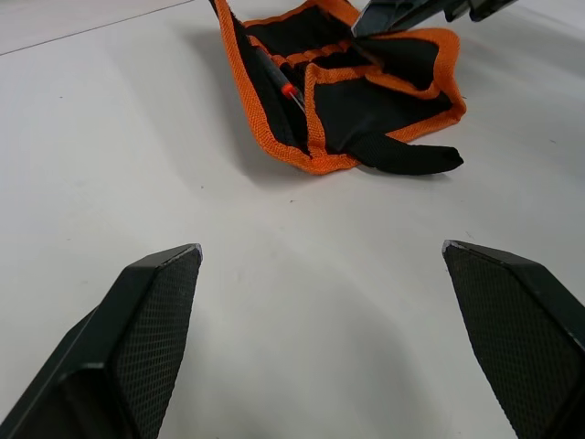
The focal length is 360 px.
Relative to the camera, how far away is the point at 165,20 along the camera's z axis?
0.918ft

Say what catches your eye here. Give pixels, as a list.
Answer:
- red band (288, 91)

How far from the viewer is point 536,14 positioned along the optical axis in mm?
326

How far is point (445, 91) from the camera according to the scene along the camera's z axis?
21.2 cm

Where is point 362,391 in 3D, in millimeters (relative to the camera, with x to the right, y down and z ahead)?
(24, 59, 123)

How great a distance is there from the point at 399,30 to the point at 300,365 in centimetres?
19.3

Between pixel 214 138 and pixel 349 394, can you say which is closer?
pixel 349 394

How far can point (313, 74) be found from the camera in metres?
0.21

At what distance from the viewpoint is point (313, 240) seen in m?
0.16

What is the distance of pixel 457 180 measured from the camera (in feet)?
0.62

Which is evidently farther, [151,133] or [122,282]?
[151,133]

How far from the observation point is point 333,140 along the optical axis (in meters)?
0.19

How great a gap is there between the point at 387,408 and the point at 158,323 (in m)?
0.09

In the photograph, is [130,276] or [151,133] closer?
[130,276]

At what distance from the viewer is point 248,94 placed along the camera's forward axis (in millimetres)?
185

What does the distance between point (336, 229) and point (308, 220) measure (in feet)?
0.04

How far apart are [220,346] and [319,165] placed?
99 millimetres

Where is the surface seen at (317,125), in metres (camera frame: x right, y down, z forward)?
(0.013, -0.049, 0.190)
